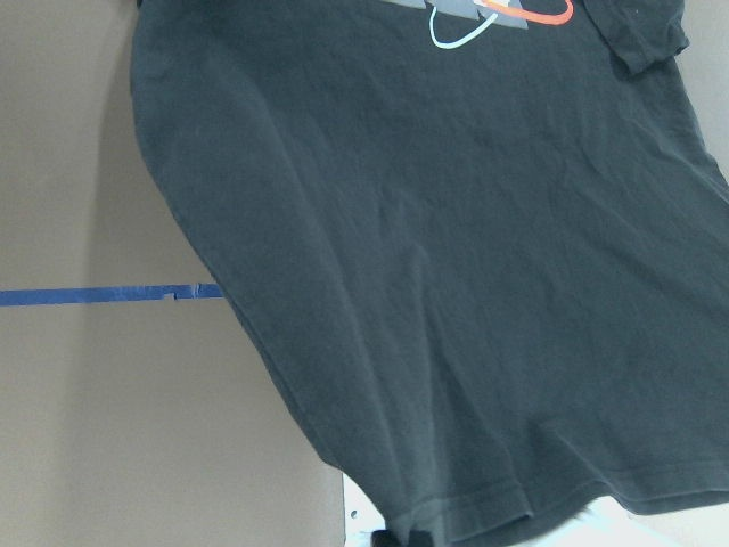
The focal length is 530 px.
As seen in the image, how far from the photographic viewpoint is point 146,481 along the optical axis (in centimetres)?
35.5

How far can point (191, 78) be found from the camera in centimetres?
35.3

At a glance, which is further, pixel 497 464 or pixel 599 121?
pixel 599 121

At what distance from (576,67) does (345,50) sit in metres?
0.244

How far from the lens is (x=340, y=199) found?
1.218ft

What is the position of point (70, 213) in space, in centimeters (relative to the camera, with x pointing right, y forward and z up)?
(-19.5, 35.0, 4.2)

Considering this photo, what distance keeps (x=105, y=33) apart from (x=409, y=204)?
9.43 inches

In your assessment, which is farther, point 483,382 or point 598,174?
point 598,174

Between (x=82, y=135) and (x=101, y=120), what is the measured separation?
16 mm

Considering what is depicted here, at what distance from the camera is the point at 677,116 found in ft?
1.778

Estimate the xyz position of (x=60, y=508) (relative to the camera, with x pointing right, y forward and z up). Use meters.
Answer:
(-0.194, 0.337, -0.149)

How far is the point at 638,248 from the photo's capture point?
0.471m

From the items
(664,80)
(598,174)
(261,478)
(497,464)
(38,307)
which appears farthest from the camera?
(664,80)

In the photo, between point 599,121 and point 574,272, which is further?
point 599,121

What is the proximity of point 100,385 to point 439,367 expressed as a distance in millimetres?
223

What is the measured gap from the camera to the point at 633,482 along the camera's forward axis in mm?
378

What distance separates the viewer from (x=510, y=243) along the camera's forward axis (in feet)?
1.408

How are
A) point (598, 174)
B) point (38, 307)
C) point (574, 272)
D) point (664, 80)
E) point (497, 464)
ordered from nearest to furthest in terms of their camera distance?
1. point (497, 464)
2. point (38, 307)
3. point (574, 272)
4. point (598, 174)
5. point (664, 80)

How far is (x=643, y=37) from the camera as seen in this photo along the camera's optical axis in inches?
20.73

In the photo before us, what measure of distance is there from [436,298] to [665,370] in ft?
0.701

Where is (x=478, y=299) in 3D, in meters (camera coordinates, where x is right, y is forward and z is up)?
(0.086, 0.400, -0.017)

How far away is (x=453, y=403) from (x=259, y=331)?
0.137m

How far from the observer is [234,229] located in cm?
29.9
